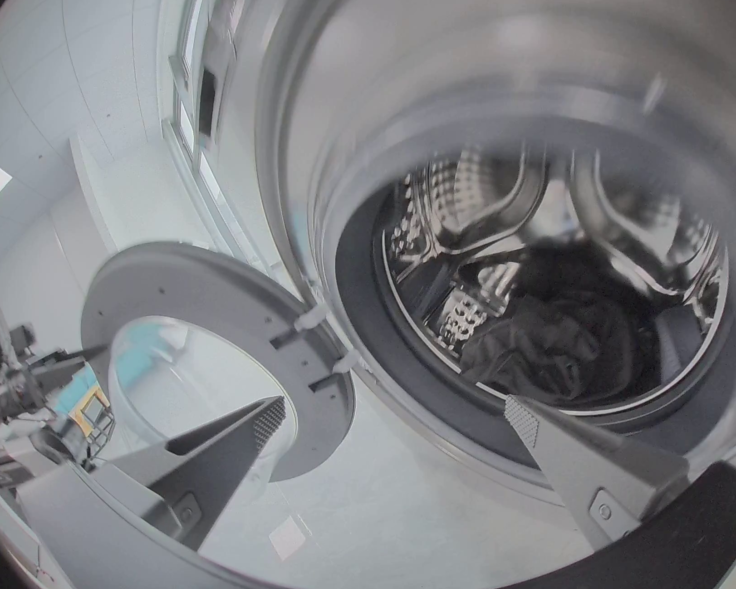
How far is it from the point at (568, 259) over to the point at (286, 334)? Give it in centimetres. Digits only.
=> 40.2
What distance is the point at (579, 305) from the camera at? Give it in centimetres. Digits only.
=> 24.3
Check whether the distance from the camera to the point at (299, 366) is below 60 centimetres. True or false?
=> True
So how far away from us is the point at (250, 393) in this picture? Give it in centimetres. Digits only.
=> 25.4
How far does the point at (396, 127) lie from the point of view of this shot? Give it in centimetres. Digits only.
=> 6.8
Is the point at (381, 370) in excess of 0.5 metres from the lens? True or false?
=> False
